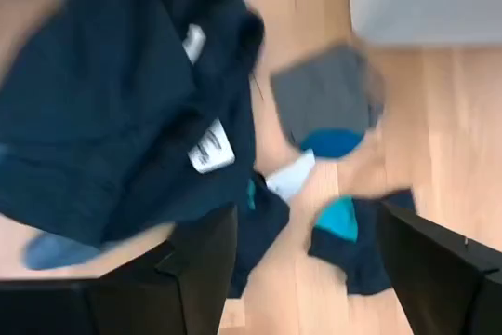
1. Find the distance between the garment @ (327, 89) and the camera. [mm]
289 millimetres
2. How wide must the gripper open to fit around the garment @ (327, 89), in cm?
8 centimetres
